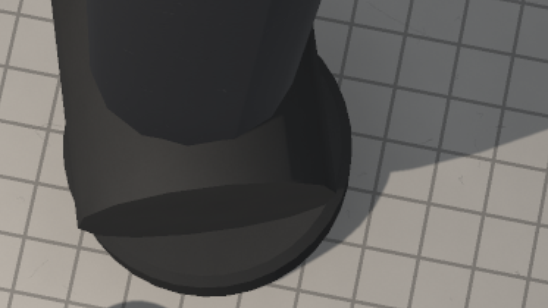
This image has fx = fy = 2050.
quick check: point (143,104) or point (16,160) closer to cam?
Answer: Closer: point (143,104)
Which object has the greater depth, point (334,162) or point (75,93)?
Answer: Point (334,162) is the more distant one.
Depth reading at point (116,247)?
Answer: 770 mm or so.
i need the depth for point (169,273)
Answer: Roughly 767 mm from the viewpoint.
What's the distance to point (41,31) from the camera position?
Answer: Looks like 822 mm.
